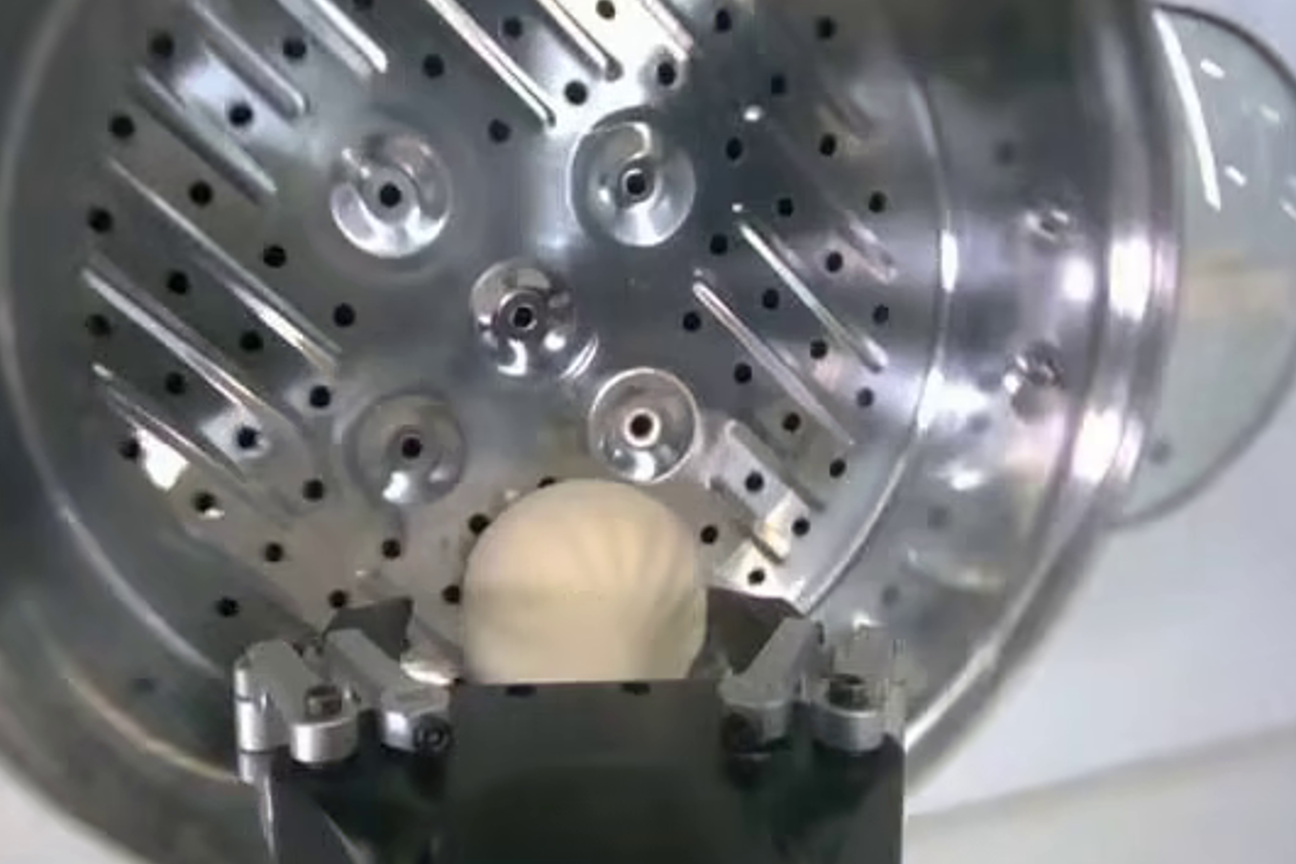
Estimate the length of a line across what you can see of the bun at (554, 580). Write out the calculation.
Actual span ≈ 7.3 cm
Edges: (464, 580), (706, 580)
Span in the image = 706 - 464 = 242 px
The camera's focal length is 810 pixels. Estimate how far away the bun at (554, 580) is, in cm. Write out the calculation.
Distance = focal length * actual span / span in the image = 810 * 7.3 / 242 = 24.4 cm
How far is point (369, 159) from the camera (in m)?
0.222
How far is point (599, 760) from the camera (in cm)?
14.2
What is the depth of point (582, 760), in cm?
14.2
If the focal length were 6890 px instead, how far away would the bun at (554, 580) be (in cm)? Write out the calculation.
Distance = focal length * actual span / span in the image = 6890 * 7.3 / 242 = 207.8 cm
